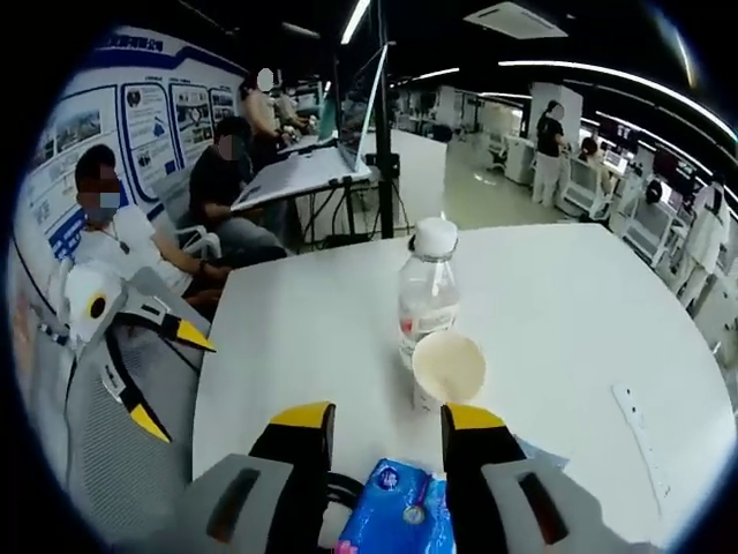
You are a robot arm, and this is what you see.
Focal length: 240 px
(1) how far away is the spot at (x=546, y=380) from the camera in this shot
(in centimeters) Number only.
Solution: 25.3
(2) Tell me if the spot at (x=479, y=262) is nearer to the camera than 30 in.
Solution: yes
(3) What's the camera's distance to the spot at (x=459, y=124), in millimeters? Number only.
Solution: 3996
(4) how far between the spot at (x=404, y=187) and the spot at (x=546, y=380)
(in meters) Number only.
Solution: 1.823
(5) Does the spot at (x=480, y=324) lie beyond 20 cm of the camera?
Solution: yes
